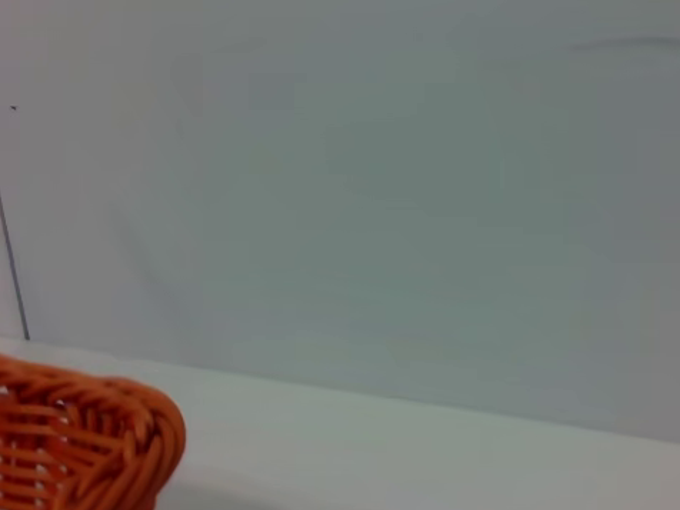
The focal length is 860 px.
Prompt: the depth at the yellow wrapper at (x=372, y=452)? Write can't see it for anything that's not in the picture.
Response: can't see it

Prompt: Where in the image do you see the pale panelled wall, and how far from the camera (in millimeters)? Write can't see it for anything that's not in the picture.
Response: (x=383, y=155), 516 mm

